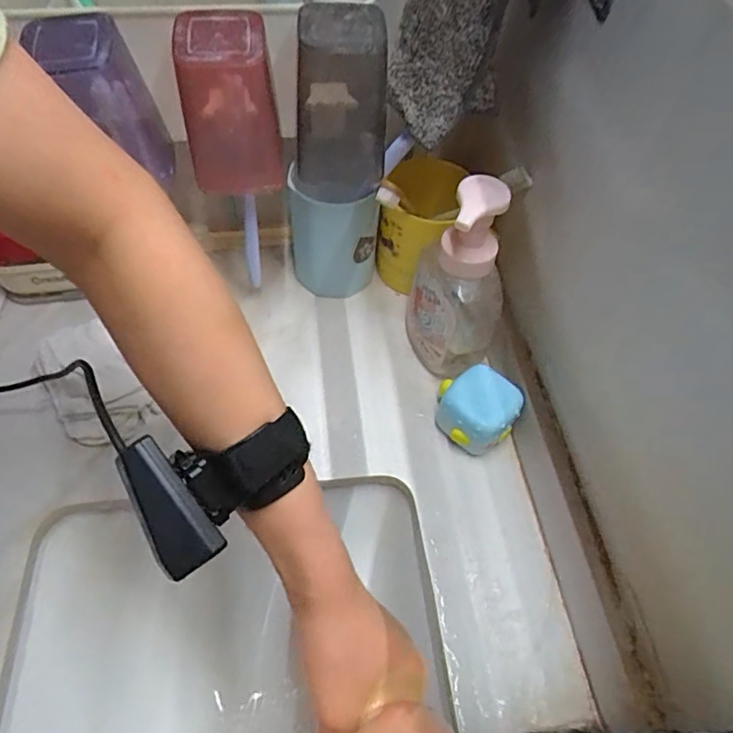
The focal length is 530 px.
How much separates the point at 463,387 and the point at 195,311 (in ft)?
0.761

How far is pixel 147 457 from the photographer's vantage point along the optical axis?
263 millimetres

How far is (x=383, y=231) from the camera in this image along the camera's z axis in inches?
18.97

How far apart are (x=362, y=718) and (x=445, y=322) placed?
0.275 meters

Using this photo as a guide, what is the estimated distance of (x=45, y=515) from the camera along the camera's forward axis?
38.9 centimetres

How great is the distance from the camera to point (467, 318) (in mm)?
429

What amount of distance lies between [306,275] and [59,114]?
1.052 ft

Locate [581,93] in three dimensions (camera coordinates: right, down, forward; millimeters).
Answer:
(139, -176, 347)

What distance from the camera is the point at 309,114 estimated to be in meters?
0.393

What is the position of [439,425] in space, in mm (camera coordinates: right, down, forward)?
(61, 49, 442)

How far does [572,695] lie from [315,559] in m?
0.199

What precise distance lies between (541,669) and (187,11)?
475 millimetres

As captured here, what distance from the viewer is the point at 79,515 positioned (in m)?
0.404

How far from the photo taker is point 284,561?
0.277 metres

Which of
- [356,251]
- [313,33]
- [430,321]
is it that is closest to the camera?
[313,33]

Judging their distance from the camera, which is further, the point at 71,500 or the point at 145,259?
the point at 71,500

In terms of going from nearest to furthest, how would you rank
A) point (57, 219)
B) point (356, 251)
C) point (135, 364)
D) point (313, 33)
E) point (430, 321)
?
1. point (57, 219)
2. point (135, 364)
3. point (313, 33)
4. point (430, 321)
5. point (356, 251)

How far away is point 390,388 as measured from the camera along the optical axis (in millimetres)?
475

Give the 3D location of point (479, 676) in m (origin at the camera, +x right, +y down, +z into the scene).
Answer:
(0.073, 0.199, 0.341)

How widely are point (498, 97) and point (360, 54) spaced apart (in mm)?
114

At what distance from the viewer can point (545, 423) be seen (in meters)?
0.404

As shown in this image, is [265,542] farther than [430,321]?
No

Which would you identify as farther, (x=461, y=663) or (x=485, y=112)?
(x=485, y=112)
